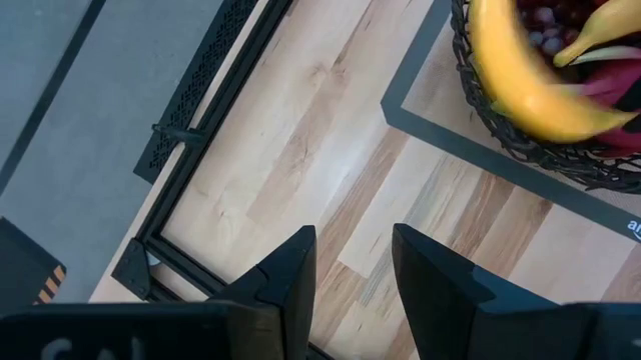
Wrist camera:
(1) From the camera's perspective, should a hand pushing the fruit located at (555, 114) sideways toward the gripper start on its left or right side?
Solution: right
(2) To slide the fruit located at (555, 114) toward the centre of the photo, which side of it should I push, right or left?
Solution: right
